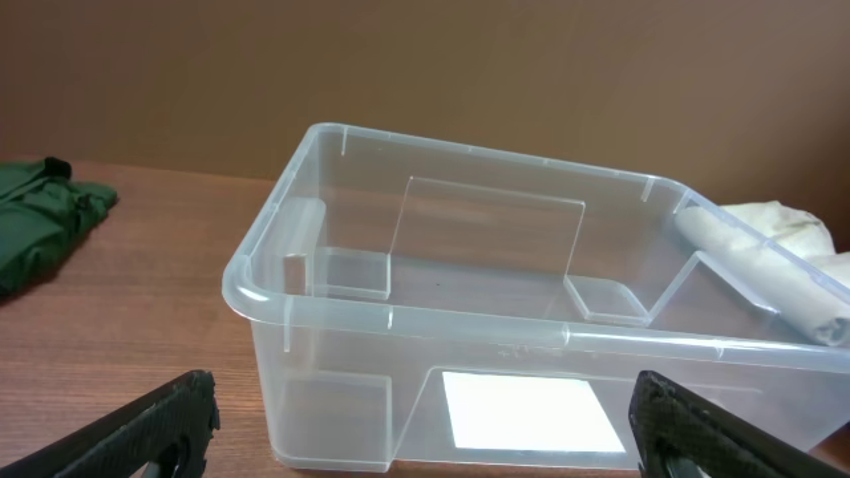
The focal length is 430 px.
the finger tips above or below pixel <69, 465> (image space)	Above.
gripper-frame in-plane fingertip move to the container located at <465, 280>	Right: 3.9cm; down: 16.5cm.
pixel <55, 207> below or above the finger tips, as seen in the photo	Above.
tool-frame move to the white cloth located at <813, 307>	Right: 26.7cm; down: 10.0cm; forward: 17.5cm.
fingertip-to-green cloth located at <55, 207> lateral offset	Left: 33.1cm.
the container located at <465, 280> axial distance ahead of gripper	31.6cm.
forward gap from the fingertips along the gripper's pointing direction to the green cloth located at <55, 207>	28.1cm.
